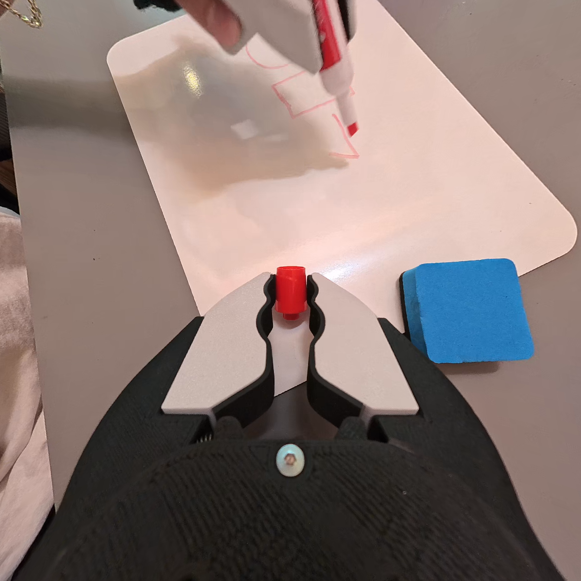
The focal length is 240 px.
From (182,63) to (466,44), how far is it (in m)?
0.23

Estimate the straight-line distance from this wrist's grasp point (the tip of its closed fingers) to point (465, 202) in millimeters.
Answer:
122

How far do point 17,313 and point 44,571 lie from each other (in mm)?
221

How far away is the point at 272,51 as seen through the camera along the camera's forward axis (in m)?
0.20

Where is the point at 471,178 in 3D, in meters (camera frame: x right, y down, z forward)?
(0.119, -0.074, 0.161)

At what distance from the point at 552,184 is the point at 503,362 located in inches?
4.81

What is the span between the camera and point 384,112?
17.9 centimetres

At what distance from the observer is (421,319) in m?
0.12

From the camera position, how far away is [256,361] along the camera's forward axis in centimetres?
7.6

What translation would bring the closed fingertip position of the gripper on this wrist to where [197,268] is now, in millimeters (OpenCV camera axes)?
(-60, -7, 11)

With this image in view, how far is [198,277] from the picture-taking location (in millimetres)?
154

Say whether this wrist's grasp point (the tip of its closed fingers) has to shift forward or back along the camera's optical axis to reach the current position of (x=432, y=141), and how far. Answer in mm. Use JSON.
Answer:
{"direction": "forward", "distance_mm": 25}

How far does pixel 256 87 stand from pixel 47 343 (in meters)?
0.23

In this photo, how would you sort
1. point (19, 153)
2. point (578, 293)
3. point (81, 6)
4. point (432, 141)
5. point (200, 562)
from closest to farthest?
1. point (200, 562)
2. point (578, 293)
3. point (432, 141)
4. point (19, 153)
5. point (81, 6)

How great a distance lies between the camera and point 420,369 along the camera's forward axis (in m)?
0.07

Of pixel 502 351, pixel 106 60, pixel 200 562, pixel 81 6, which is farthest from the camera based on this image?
pixel 81 6

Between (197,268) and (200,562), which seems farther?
(197,268)

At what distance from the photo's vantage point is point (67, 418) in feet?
0.45

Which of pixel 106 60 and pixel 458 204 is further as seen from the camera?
pixel 106 60

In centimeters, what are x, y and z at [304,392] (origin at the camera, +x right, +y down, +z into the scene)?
(0.8, 5.6, 13.4)

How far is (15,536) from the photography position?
0.576ft

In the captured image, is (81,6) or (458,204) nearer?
(458,204)

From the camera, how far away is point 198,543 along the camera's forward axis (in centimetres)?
4.0

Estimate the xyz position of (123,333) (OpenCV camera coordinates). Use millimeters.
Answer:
(-102, 26, 149)

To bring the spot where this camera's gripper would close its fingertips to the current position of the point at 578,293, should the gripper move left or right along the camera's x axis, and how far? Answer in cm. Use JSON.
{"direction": "right", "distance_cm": 16.3}

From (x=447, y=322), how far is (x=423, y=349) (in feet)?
0.06

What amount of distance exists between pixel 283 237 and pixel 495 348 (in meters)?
0.13
